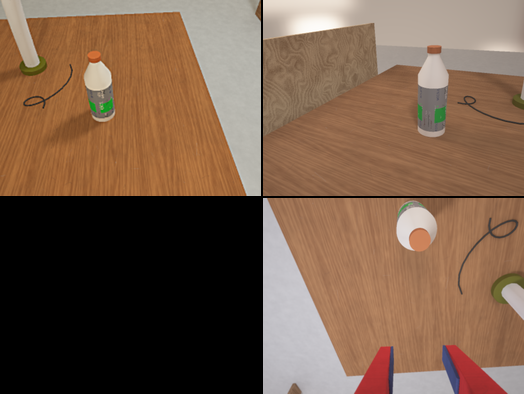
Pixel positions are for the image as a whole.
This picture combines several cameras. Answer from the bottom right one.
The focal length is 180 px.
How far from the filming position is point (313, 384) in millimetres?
1933

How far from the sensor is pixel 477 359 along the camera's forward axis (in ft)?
2.25

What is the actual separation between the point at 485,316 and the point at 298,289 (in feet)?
4.03

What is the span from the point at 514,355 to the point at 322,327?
1.33 meters

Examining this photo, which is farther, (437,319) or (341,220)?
(437,319)

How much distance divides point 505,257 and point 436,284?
0.19m

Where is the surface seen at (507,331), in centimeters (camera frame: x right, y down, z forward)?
(37.7, 11.6, 60.8)

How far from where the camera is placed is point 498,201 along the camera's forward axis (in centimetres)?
41.1

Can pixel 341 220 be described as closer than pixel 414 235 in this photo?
No

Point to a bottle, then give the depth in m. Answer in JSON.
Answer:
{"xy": [413, 222], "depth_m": 0.277}

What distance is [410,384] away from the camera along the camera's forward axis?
74.09 inches

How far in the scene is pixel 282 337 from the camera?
5.209 feet

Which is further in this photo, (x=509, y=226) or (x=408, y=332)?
(x=408, y=332)

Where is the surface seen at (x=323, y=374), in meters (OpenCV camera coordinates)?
(-0.707, 0.789, 1.843)

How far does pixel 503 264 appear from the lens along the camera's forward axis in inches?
19.21

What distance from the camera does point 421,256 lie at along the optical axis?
483 mm

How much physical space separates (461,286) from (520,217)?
0.690 ft

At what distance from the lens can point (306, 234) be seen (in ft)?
1.52
